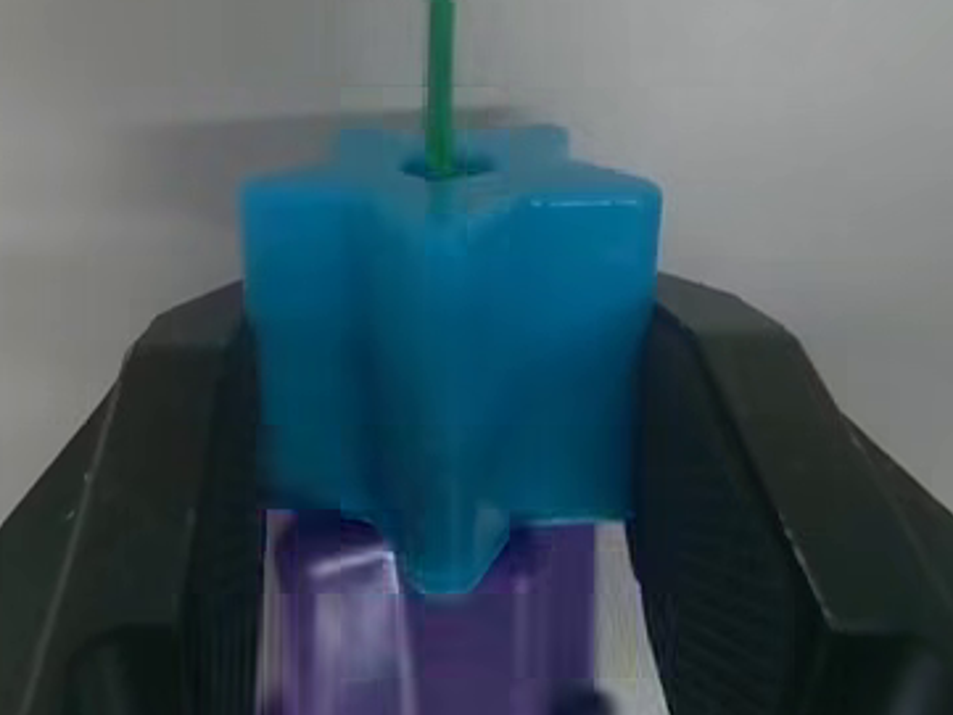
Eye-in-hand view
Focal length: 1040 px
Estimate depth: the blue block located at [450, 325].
7.7 centimeters.
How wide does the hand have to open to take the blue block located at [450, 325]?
3.0 centimeters.
